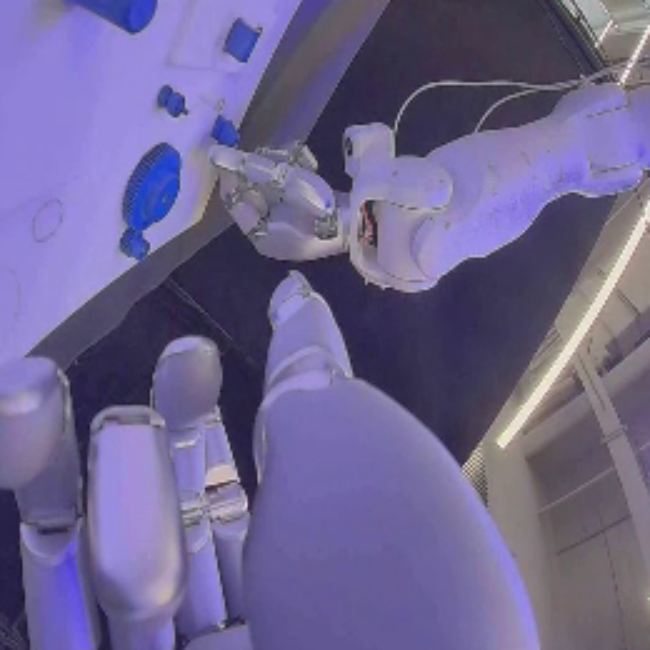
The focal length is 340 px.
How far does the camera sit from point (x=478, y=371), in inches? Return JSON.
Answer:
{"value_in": 47.9}
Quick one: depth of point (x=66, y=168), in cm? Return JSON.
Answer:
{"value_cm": 14.3}
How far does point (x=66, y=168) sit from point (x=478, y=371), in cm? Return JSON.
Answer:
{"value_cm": 130.6}
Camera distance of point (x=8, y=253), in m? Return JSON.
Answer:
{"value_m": 0.130}
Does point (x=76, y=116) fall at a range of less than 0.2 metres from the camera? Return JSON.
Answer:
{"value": true}
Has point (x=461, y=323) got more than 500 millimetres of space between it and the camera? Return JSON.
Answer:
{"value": true}
